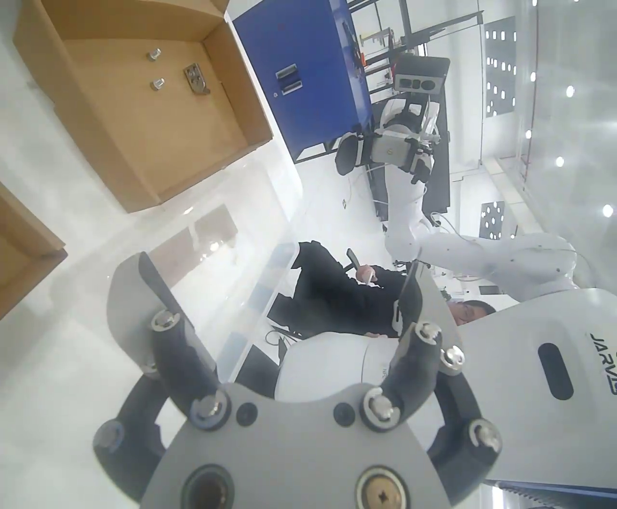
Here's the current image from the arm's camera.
As far as I can tell, the metal bracket at (196, 78) is 37.2 cm from the camera.
Along the camera's viewing axis, pixel (256, 43) is 100.0 cm out.
Measured from the camera, pixel (476, 86) is 482.6 cm away.
Pixel (371, 360) and the metal bracket at (196, 78) sit about 58.4 cm from each other.
